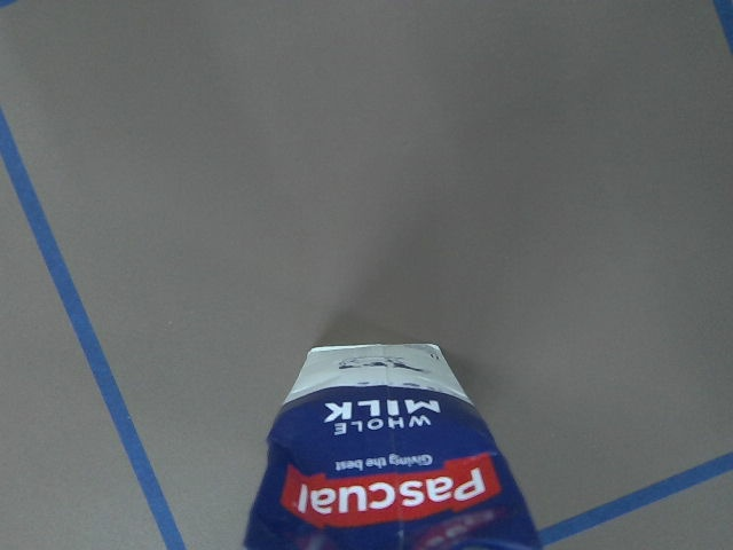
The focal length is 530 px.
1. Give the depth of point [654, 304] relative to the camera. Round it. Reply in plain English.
Approximately 30 cm.
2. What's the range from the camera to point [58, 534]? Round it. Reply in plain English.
Somewhere near 31 cm.
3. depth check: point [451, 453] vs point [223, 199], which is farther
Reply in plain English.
Point [223, 199] is further.
